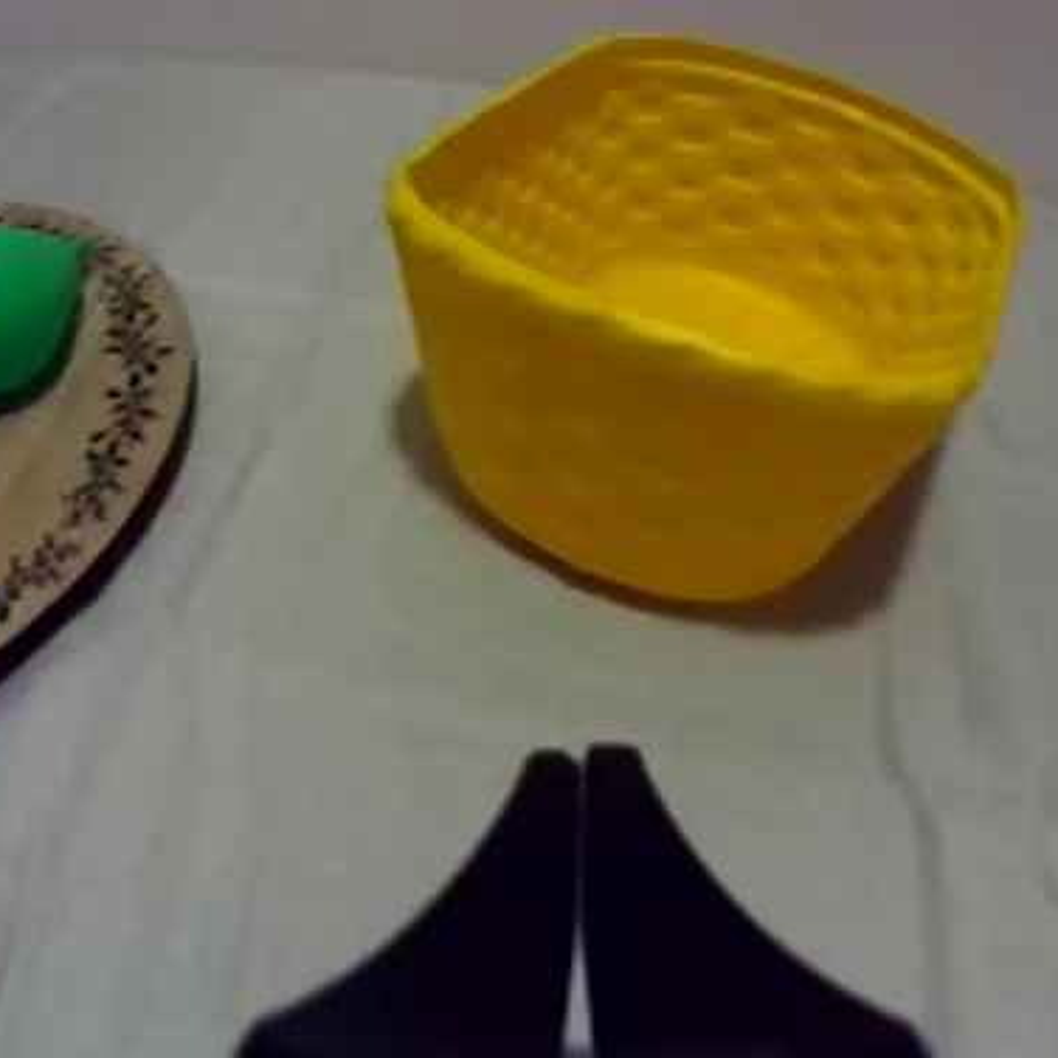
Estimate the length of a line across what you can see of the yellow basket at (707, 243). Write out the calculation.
Real size ≈ 16.0 cm
Opposite edges: (393, 220), (956, 408)
Apparent size = √((956 − 393)² + (408 − 220)²) = 594 px
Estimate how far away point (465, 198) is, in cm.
35.1
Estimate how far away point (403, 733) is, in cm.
29.7
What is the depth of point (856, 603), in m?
0.36
